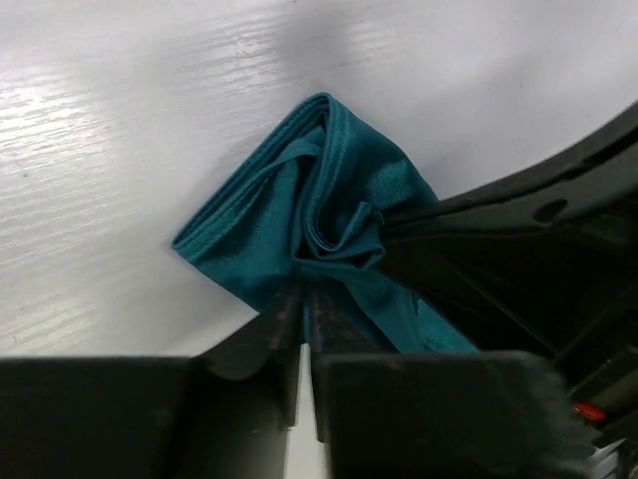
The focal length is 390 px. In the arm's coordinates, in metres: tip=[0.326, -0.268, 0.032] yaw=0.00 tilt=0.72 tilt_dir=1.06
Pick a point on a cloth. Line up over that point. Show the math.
Cloth: pixel (300, 212)
Where the gripper would land: (288, 270)
Gap right in the image ≈ 0.000 m
Gap up in the image ≈ 0.028 m
Image right, in the arm's axes = (cos(yaw), sin(yaw)) = (cos(0.00), sin(0.00)) = (1.000, 0.000)
Image up, in the arm's axes = (-sin(yaw), cos(yaw)) = (0.000, 1.000)
Move = gap right × image right + gap up × image up = 0.000 × (1.000, 0.000) + 0.028 × (0.000, 1.000) = (0.000, 0.028) m
Goal = tip + move = (0.326, -0.268) + (0.000, 0.028) = (0.326, -0.240) m
Length of the move = √(0.000² + 0.028²) = 0.028 m
Already lined up (within 0.02 m)? 0.028 ≥ 0.02, so no
